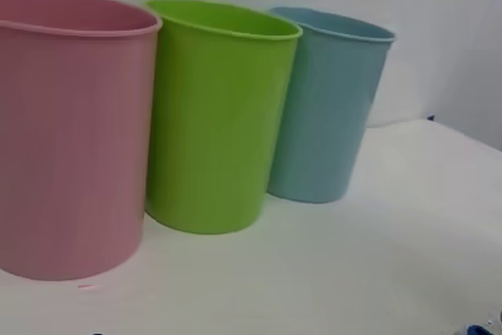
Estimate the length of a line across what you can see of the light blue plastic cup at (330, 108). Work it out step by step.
Real span ≈ 26.1 cm
Endpoints: (328, 201), (333, 15)
Apparent span = √((333 - 328)² + (201 - 15)²) = 186 px
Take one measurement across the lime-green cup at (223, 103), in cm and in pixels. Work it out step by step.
Real span ≈ 26.3 cm
Endpoints: (223, 233), (224, 5)
Apparent span = √((224 - 223)² + (233 - 5)²) = 228 px
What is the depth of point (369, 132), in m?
0.94
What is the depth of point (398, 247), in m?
0.60
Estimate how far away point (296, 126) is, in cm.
59.6
